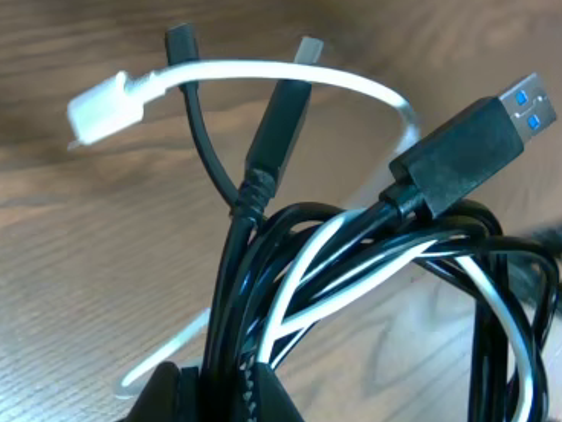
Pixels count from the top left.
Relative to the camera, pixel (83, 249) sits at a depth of 0.253 m.
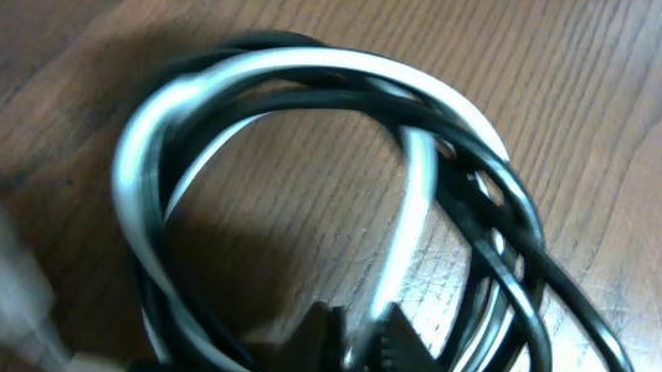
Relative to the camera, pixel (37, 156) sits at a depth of 0.109 m.
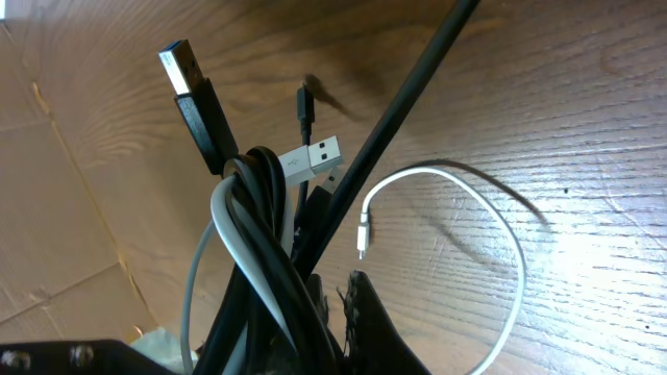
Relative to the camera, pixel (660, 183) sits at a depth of 0.120 m.
